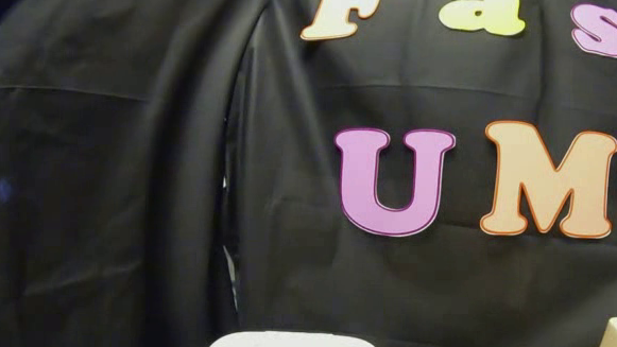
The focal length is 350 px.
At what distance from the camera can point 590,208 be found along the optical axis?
1.804 feet

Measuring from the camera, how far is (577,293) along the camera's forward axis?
0.547 meters

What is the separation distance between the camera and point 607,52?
21.88 inches

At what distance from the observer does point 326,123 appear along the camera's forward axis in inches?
34.40

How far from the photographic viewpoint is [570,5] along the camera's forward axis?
607 millimetres

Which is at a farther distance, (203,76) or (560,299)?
(203,76)

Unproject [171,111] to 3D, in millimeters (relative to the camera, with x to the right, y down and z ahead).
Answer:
(-323, -172, 735)

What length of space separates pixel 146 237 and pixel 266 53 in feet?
2.065

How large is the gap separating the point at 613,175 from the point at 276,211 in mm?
825

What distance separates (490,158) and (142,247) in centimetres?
77.1

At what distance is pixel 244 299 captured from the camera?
2.762 feet

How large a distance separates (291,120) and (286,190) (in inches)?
8.30

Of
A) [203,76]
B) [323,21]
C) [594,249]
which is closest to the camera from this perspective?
[594,249]

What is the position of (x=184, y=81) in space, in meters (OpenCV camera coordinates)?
(-0.313, -0.261, 0.763)

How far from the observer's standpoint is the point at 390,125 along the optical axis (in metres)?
0.790

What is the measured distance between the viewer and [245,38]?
3.044ft

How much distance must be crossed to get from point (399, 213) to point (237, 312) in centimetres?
53.7

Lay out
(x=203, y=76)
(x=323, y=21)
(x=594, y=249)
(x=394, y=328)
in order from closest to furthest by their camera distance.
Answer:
(x=594, y=249)
(x=394, y=328)
(x=203, y=76)
(x=323, y=21)

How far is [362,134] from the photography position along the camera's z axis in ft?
2.671

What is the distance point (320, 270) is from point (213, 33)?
2.535ft

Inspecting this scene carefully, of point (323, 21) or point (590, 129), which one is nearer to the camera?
point (590, 129)

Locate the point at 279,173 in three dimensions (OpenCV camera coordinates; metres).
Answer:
(-0.074, -0.002, 0.879)

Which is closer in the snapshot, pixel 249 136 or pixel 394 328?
pixel 394 328
